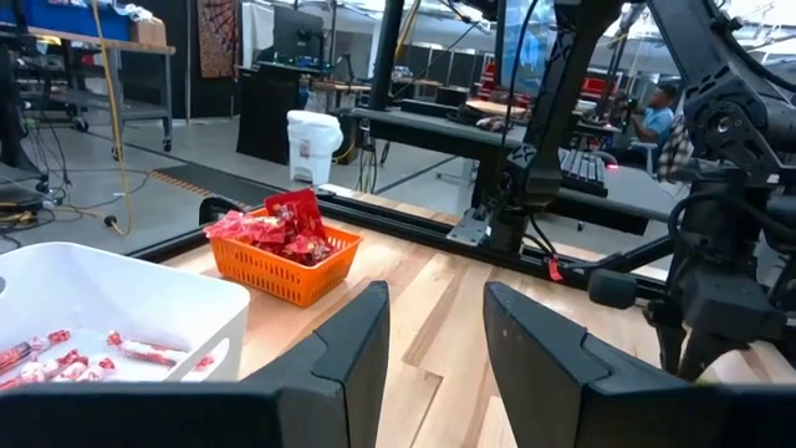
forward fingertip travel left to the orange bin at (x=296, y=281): 28 cm
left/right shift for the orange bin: left: 12 cm
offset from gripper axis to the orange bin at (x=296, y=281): left: 12 cm, down: 14 cm
